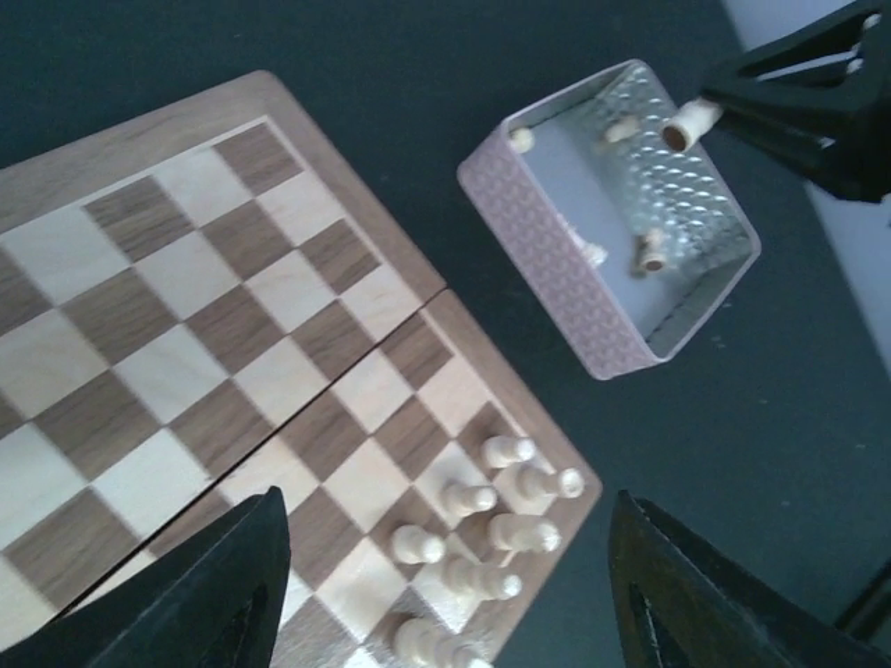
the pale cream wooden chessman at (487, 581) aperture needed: 1.4 cm
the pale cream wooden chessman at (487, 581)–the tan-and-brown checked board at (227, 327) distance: 15.0 cm
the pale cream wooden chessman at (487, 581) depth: 22.0 cm
